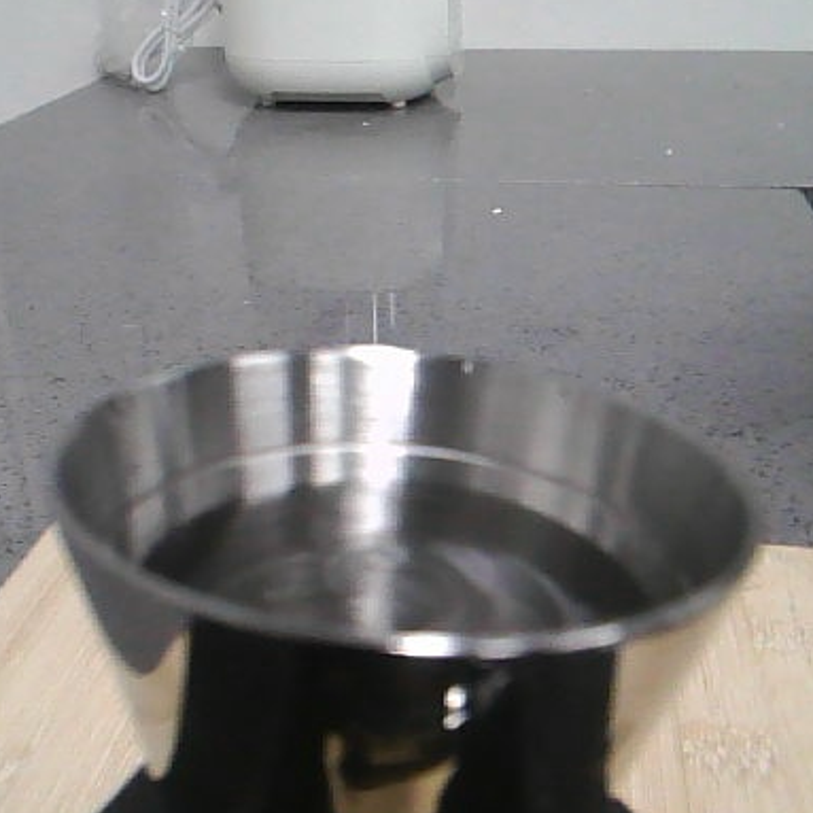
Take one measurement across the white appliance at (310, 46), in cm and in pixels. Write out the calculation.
Real span ≈ 20.1 cm
Edges: (226, 46), (459, 46)
Span in pixels = 459 - 226 = 233 px
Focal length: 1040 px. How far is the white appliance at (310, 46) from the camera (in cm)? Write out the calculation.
Distance = focal length · real span / span in pixels = 1040 · 20.1 / 233 = 89.7 cm
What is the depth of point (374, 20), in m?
0.859
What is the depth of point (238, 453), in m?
0.120
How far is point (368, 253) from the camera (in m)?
0.579
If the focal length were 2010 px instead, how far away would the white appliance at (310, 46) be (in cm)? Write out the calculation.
Distance = focal length · real span / span in pixels = 2010 · 20.1 / 233 = 173.4 cm
